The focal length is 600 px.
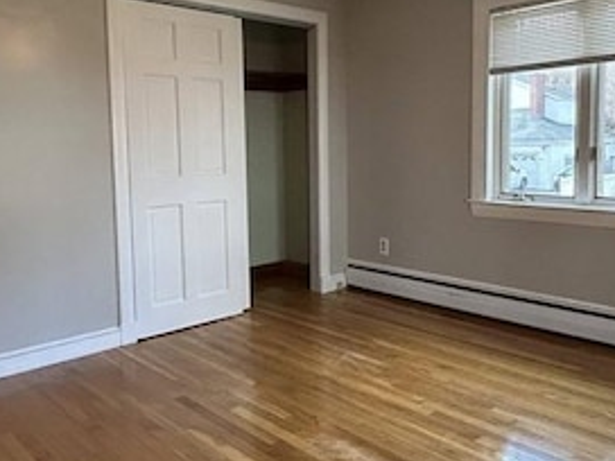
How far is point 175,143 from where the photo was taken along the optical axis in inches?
155

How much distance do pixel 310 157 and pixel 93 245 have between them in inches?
76.3

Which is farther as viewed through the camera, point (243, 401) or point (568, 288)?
point (568, 288)

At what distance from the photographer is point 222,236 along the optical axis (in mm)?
4306

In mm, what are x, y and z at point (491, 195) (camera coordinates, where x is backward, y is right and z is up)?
(-4061, 1258, 250)

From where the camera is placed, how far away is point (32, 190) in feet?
10.9

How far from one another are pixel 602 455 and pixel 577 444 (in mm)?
105

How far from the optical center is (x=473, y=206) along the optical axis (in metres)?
4.11

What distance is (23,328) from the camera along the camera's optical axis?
3370 millimetres

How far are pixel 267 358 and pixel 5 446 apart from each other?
141cm

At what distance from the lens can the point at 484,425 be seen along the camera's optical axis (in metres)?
2.63

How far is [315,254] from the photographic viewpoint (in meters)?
4.99

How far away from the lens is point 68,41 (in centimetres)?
334

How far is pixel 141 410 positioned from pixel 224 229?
1.68 m

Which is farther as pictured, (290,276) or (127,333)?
(290,276)

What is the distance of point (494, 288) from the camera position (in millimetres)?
4092

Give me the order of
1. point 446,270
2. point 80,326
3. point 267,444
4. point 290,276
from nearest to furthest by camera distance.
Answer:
point 267,444, point 80,326, point 446,270, point 290,276

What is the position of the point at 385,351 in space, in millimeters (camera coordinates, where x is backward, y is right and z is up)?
(-3569, 463, -697)

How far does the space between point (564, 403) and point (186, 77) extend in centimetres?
291

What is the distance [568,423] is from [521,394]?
320 mm

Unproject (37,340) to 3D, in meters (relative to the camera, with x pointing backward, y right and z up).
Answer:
(-3.42, -1.50, -0.60)

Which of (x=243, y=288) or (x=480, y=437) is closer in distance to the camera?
(x=480, y=437)

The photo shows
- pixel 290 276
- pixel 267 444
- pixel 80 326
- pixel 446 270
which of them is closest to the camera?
pixel 267 444
